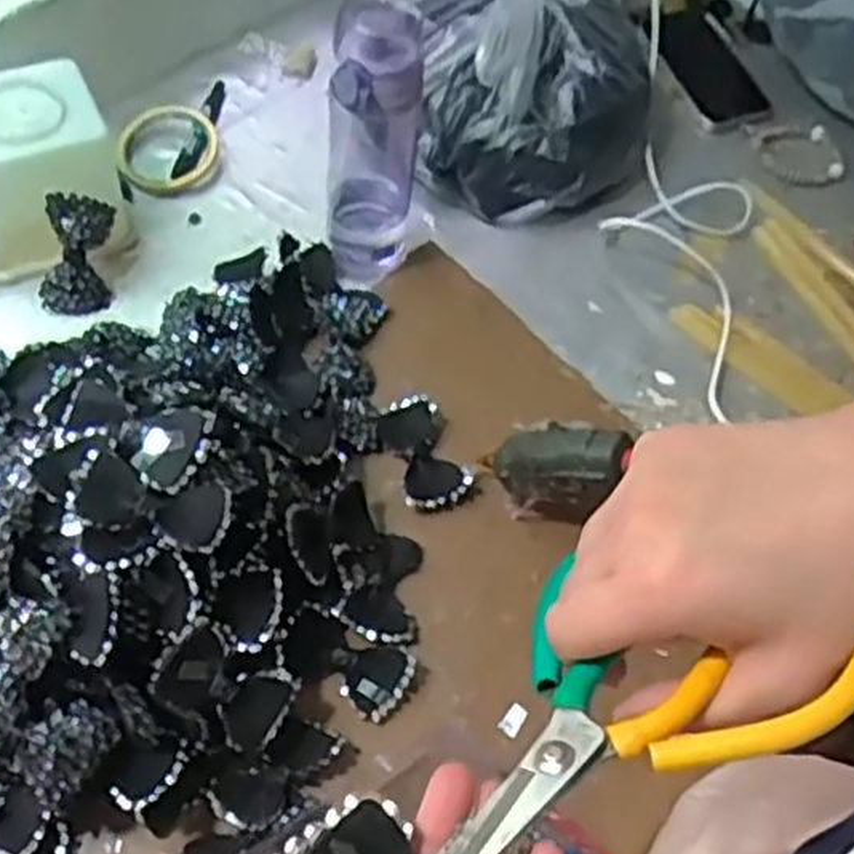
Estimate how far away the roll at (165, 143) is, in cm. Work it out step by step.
Endpoints: (116, 150), (220, 150)
True size ≈ 9.5 cm
Apparent size = 220 - 116 = 104 px
Focal length ≈ 1010 px
Distance from the camera = focal length · true size / apparent size = 1010 · 9.5 / 104 = 92.3 cm
